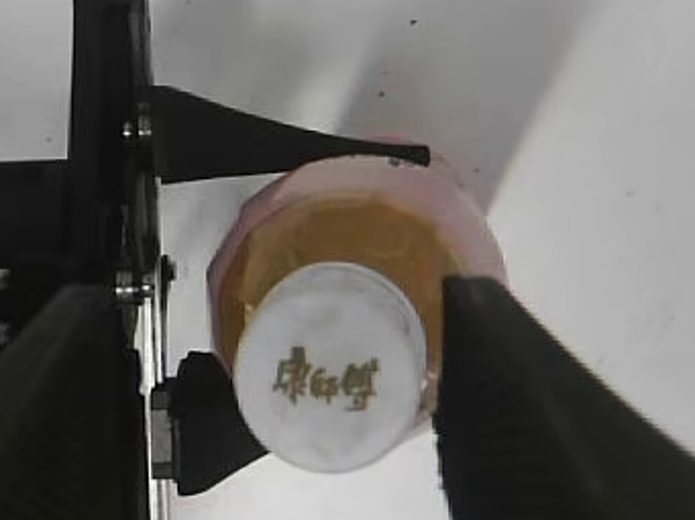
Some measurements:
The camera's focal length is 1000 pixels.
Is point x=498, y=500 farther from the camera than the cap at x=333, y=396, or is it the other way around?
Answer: The cap at x=333, y=396 is further away.
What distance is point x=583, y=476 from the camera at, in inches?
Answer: Estimated at 3.2 in.
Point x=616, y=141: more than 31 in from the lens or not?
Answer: No.
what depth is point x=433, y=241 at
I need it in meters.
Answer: That's 0.188 m.
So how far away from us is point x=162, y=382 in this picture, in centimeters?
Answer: Depth: 25.4 cm.
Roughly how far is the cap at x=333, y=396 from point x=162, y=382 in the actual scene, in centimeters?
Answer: Around 11.4 cm, point to point.
